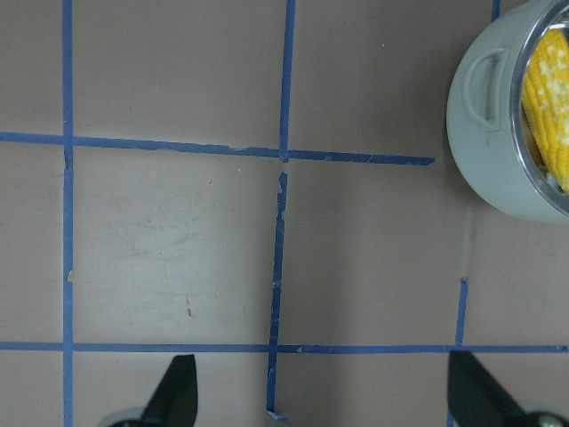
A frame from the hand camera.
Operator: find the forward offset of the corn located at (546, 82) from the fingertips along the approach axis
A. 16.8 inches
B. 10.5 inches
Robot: B.
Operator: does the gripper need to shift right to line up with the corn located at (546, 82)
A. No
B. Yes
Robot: B.
